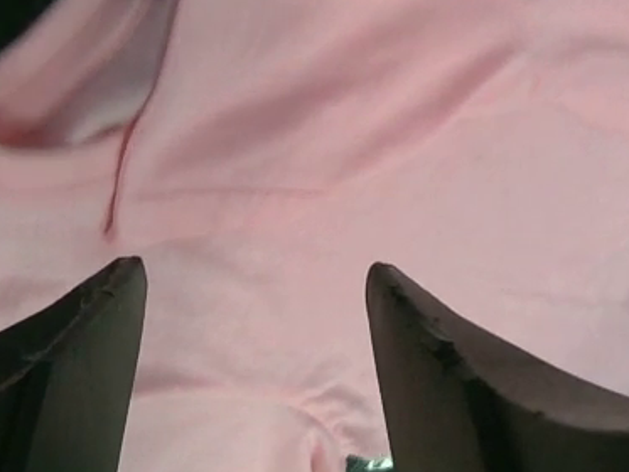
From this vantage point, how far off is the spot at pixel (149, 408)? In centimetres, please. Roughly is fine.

~28 cm

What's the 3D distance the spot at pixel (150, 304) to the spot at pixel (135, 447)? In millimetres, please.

~78 mm

